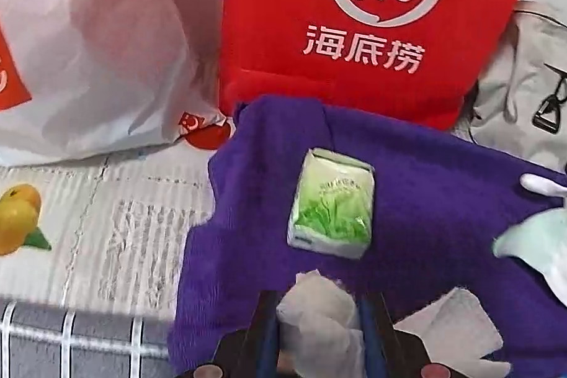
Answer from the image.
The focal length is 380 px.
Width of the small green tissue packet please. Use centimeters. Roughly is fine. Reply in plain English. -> The real width of the small green tissue packet is roughly 5 centimetres.
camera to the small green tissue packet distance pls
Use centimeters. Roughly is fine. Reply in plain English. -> The small green tissue packet is at a depth of 26 centimetres.
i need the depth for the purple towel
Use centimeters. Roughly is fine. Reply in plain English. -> From where the picture was taken, the purple towel is about 33 centimetres away.
